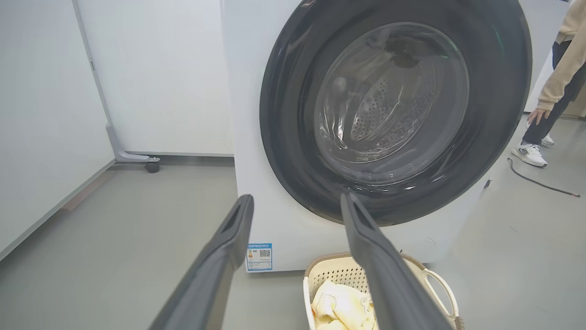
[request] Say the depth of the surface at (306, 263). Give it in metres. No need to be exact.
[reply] ~0.62 metres
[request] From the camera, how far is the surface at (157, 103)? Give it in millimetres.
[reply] ~1004 millimetres
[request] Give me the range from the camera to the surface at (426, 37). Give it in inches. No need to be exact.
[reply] ~14 inches
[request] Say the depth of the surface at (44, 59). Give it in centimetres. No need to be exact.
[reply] ~68 centimetres
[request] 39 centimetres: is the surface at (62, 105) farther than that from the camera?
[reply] yep
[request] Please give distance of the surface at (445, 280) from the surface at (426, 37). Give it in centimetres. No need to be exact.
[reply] ~67 centimetres
